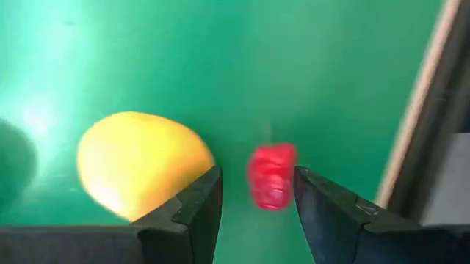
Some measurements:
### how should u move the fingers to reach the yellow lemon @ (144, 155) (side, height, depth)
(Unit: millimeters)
54 mm to the left, 8 mm up and 5 mm forward in the hand's frame.

